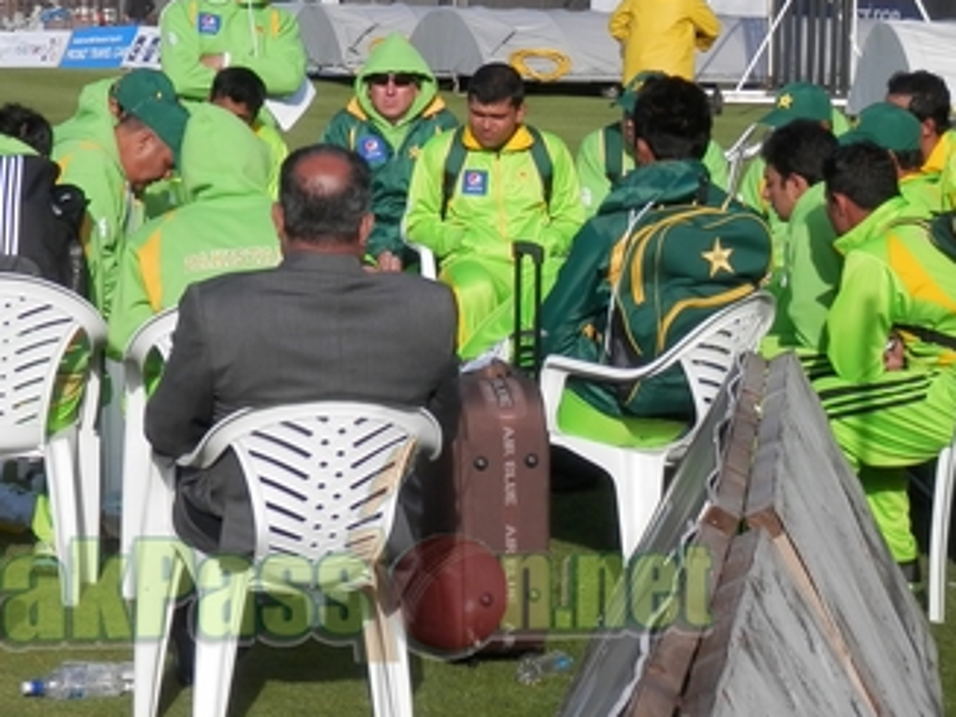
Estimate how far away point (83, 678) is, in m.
6.918
